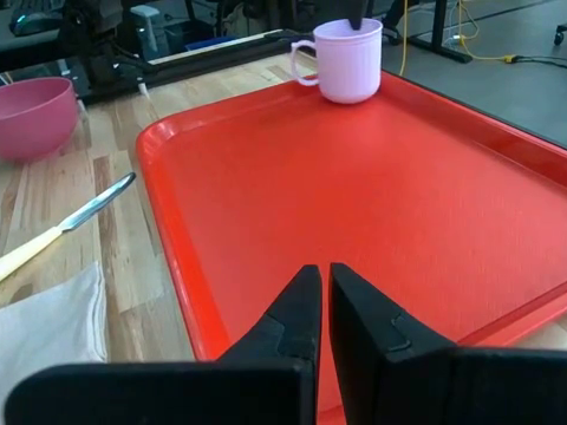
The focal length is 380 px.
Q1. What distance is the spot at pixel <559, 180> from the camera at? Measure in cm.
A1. about 34.0 centimeters

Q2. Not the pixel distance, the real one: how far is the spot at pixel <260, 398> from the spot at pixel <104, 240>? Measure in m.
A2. about 0.364 meters

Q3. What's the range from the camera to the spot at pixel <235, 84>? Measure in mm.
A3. about 652 millimeters

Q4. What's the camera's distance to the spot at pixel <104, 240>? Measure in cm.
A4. about 35.9 centimeters

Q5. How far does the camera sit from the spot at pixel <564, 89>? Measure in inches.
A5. about 93.1 inches

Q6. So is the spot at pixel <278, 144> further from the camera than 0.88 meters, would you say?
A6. no

